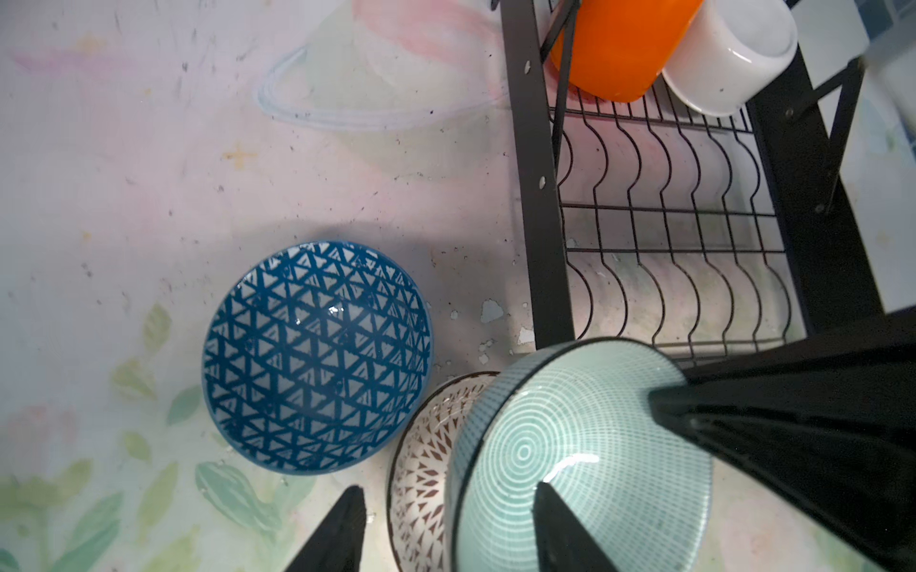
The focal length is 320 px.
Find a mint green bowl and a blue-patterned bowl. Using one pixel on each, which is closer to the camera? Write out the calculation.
Mint green bowl: pixel (561, 425), depth ≈ 14.3 cm
Blue-patterned bowl: pixel (319, 344), depth ≈ 21.4 cm
Depths: 14.3 < 21.4
Closer to the camera: mint green bowl
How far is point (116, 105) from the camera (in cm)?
24.1
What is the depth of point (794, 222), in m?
0.290
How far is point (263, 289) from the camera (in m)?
0.186
